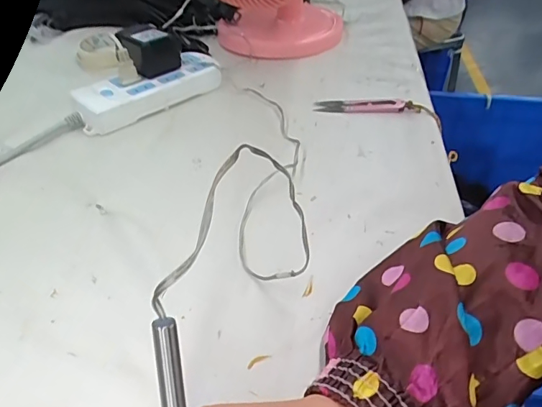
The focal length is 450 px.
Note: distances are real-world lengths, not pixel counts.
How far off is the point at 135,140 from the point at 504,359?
0.404 m

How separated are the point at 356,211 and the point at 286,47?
0.410m

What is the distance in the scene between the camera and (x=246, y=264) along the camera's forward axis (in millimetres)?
345

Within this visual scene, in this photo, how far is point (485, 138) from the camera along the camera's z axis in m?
1.219

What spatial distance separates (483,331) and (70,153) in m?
0.418

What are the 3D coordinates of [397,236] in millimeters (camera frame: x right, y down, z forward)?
(103, 27, 366)

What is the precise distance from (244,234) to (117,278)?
10.5cm

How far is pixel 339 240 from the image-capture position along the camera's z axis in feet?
1.200

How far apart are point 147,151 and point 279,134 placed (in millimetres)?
144

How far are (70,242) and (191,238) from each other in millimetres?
101

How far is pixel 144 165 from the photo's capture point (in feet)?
1.502

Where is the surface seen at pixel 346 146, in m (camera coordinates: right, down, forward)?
(0.079, -0.060, 0.465)

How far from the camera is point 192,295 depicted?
326mm

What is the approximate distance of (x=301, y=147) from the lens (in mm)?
463

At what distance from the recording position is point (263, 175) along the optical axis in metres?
0.430

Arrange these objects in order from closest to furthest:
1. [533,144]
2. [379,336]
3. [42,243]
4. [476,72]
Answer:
[379,336] < [42,243] < [533,144] < [476,72]

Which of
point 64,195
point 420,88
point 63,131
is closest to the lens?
point 64,195

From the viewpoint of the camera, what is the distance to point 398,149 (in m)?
0.448

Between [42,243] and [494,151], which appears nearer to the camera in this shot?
[42,243]

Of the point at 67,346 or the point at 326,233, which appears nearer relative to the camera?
the point at 67,346

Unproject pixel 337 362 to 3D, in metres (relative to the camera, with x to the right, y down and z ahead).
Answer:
(0.035, 0.083, 0.234)

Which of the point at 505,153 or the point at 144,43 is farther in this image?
the point at 505,153

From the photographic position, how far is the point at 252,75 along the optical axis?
59.3cm
